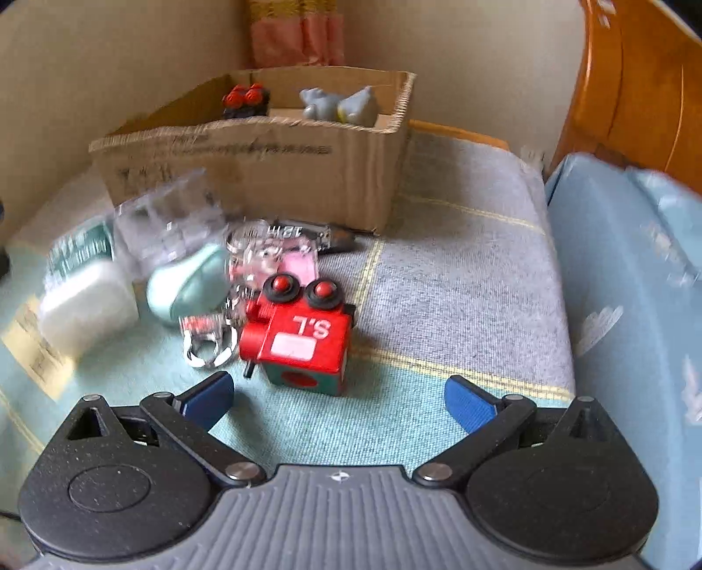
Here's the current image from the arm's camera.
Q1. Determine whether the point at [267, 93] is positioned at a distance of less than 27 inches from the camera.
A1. Yes.

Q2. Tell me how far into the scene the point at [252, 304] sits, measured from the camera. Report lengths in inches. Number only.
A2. 6.1

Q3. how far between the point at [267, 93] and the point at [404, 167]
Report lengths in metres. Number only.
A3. 0.167

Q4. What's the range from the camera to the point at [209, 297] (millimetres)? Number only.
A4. 171

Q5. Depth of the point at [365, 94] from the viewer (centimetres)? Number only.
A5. 25.0

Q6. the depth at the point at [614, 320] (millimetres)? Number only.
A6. 397

